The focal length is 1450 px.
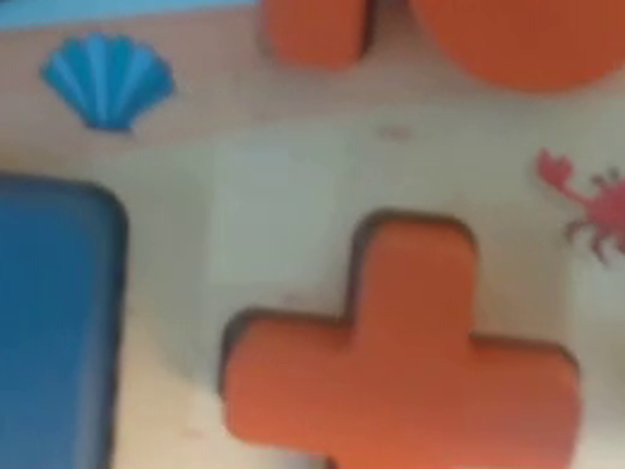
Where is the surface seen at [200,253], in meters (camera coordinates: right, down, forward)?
(-0.011, 0.002, 0.144)

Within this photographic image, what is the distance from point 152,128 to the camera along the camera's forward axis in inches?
5.57

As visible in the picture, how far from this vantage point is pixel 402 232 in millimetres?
137

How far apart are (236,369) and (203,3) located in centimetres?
3.5

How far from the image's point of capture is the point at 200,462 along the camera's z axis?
151 mm

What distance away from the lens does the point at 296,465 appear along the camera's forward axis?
0.492 feet

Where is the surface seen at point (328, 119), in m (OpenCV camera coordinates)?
(0.001, -0.011, 0.139)

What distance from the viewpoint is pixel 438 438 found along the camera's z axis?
5.55 inches

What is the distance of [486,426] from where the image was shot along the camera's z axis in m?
0.140

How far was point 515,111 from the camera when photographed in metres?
0.137

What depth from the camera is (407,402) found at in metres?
0.140

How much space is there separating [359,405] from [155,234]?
26 millimetres

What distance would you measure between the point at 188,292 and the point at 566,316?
0.038 metres

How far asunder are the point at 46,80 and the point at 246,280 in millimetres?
27

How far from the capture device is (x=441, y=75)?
0.450 ft

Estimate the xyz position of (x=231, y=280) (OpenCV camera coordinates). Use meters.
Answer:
(-0.008, 0.005, 0.145)

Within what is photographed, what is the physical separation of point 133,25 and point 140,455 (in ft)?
0.146
